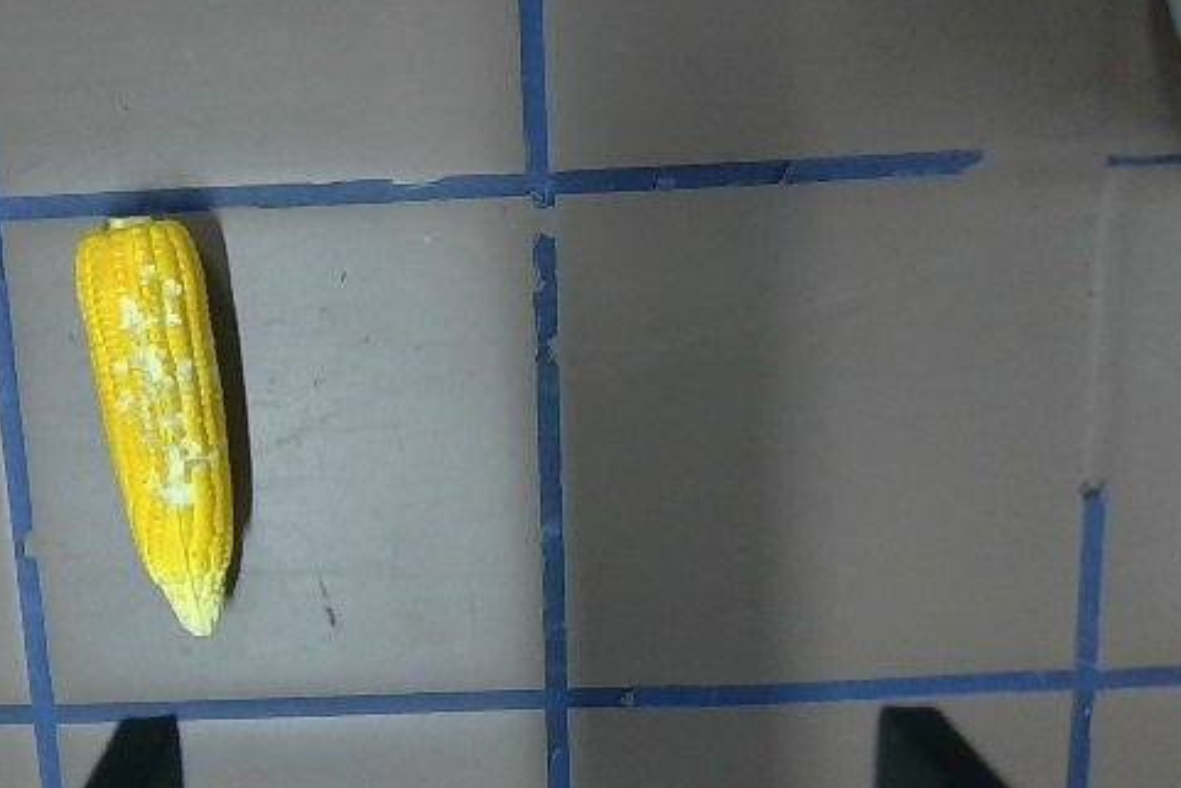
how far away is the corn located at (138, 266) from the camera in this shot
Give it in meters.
The camera is 0.444 m from the corn located at (138, 266).
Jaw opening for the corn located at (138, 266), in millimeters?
I'd put it at 46 mm.
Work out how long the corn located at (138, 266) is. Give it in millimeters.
I make the corn located at (138, 266) about 180 mm.
